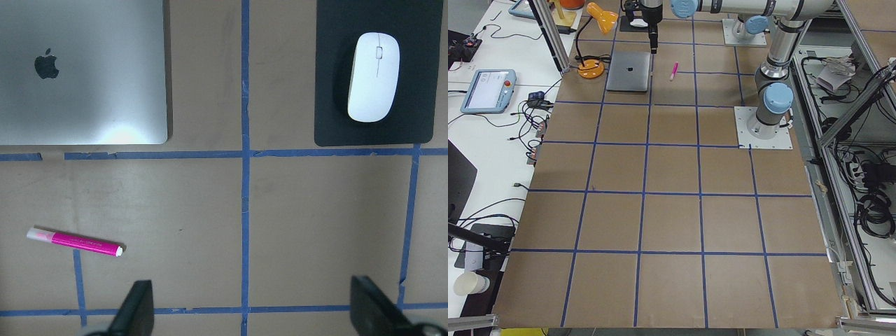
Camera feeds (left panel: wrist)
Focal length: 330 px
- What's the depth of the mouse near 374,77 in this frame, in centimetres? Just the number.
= 41.1
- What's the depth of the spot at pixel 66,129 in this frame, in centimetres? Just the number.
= 43.6
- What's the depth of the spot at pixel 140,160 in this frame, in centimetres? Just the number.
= 45.2
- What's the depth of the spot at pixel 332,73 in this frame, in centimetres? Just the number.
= 43.2
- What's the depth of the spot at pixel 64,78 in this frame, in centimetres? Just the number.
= 42.3
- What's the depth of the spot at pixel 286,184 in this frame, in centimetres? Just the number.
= 46.1
